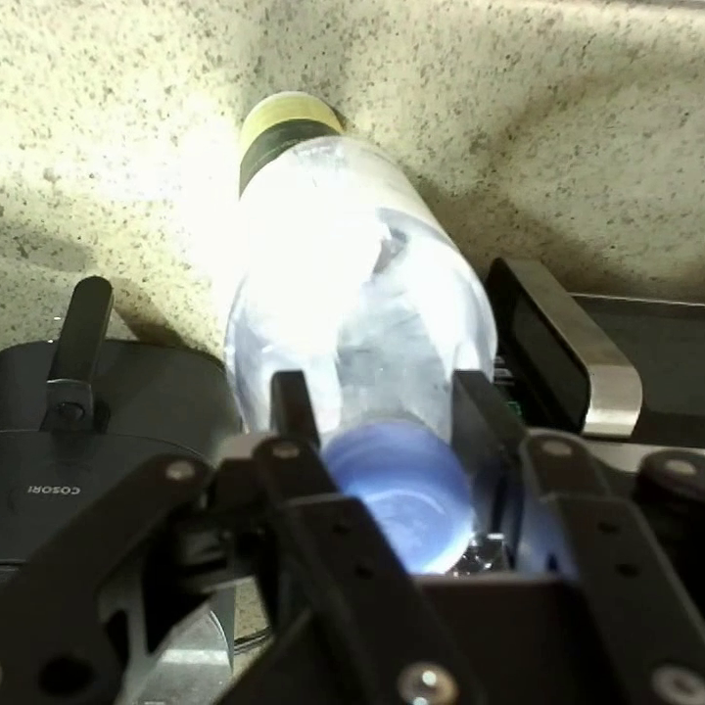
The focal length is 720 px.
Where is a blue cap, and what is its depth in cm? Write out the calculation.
Pixel: (391, 463)
Edge pixels: (360, 426), (463, 551)
Span in the image = √((463 - 360)² + (551 - 426)²) = 162 px
Real span ≈ 3.4 cm
Distance = focal length × real span / span in the image = 720 × 3.4 / 162 = 15.1 cm
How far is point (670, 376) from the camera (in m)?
0.516
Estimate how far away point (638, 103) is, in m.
0.582
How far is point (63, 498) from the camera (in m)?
0.485
